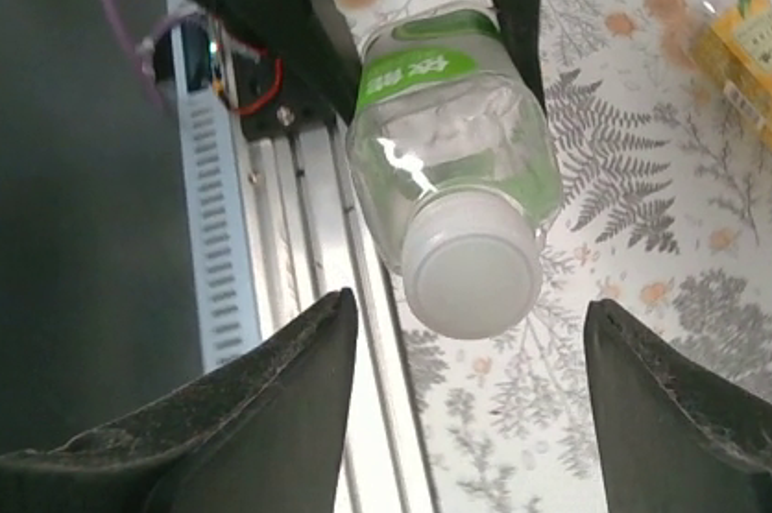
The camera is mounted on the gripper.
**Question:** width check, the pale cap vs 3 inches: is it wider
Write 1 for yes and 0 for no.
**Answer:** 0

